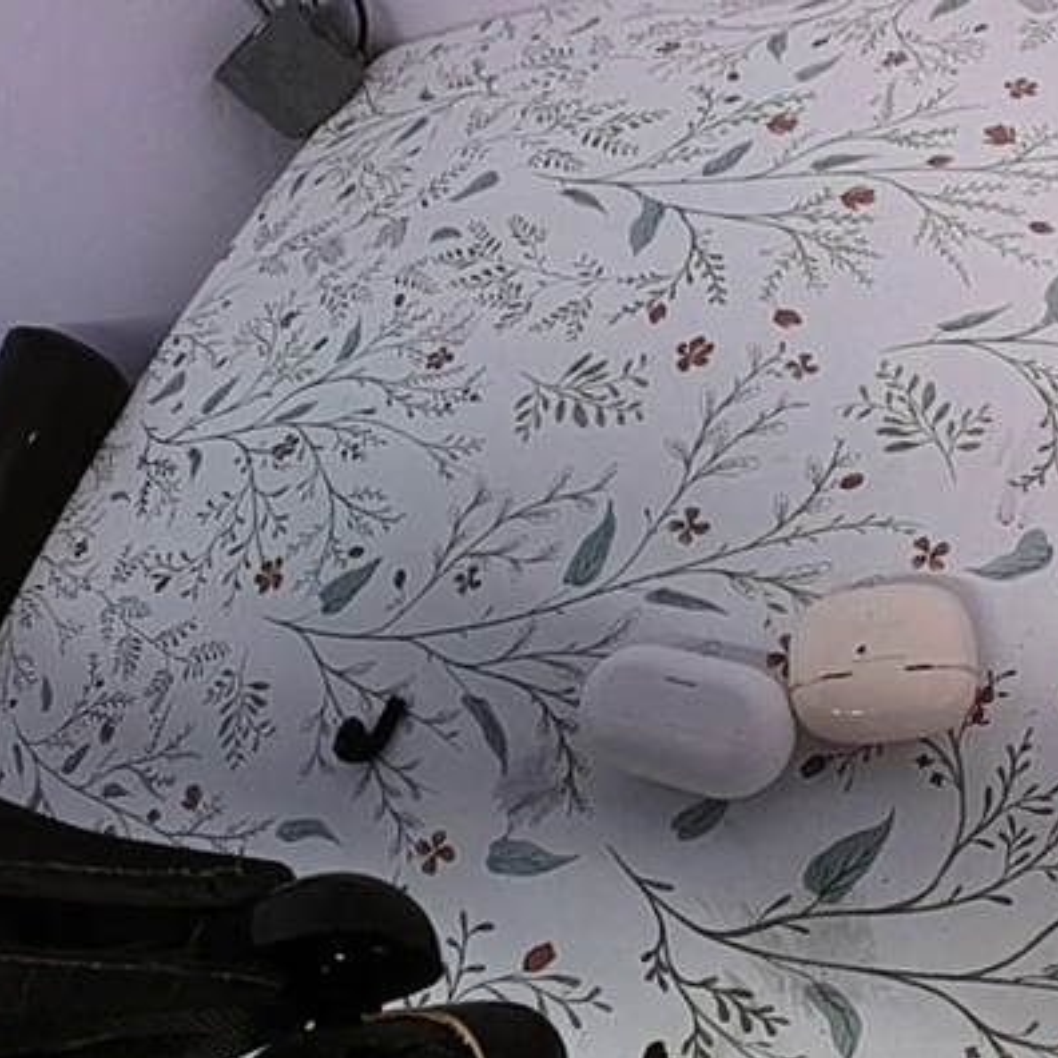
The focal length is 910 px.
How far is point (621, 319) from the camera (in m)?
0.367
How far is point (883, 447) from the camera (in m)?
0.286
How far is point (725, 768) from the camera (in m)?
0.245
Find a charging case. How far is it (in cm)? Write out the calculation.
Location: (695, 722)
Opposite edges: (673, 787), (701, 656)
Span in the image = sqrt((701 - 673)^2 + (787 - 656)^2) = 134 px
Actual span ≈ 3.8 cm
Distance = focal length * actual span / span in the image = 910 * 3.8 / 134 = 25.8 cm
